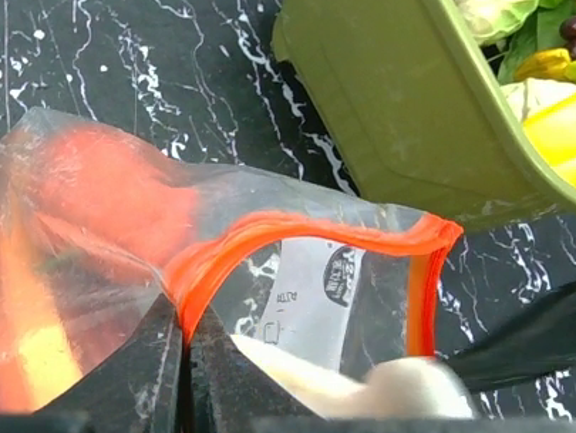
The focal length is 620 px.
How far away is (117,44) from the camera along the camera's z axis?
43.2 cm

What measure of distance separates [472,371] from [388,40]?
0.261m

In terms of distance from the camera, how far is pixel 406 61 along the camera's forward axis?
39.4cm

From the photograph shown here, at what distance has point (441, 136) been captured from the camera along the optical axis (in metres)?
0.396

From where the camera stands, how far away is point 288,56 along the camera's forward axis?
49.1 centimetres

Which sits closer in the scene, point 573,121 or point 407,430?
point 407,430

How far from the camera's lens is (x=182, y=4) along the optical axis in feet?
1.551

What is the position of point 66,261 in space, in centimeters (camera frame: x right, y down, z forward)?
(-7.9, 1.6, 21.0)

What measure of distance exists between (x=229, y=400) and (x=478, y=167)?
33.3cm

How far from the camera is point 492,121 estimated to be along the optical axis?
0.361 metres

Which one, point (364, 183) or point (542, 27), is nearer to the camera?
point (364, 183)

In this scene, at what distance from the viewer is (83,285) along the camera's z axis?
201 millimetres

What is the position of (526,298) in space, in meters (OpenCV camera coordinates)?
(0.209, 0.073, 0.582)

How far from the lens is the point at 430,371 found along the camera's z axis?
0.180 meters

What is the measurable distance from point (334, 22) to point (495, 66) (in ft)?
0.785

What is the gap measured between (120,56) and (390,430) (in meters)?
0.433

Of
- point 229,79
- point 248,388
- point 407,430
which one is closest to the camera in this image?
point 407,430

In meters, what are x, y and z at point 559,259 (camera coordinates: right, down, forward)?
(0.252, 0.041, 0.621)

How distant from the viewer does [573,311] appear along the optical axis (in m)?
0.177

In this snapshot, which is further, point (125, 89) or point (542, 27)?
point (542, 27)

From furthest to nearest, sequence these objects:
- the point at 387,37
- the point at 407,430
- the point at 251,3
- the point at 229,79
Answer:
the point at 251,3, the point at 229,79, the point at 387,37, the point at 407,430

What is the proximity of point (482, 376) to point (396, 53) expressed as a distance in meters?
0.259

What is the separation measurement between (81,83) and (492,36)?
339mm
